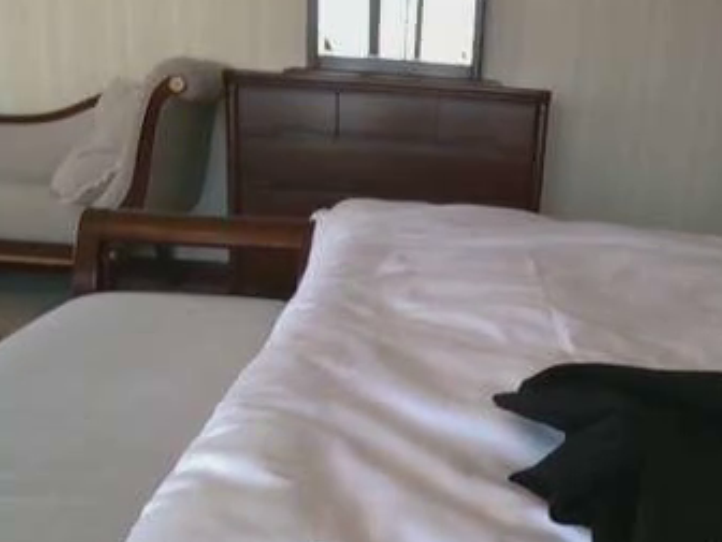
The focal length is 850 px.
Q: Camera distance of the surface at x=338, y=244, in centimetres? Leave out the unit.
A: 136.2
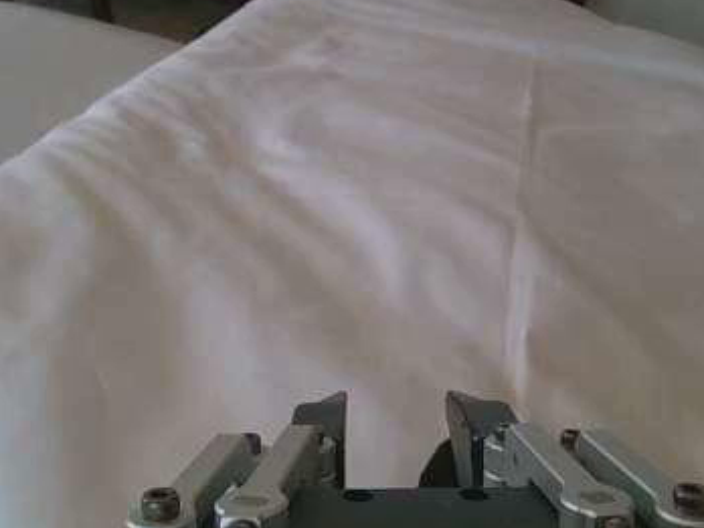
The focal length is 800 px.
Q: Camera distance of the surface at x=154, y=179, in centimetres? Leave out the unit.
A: 44.0
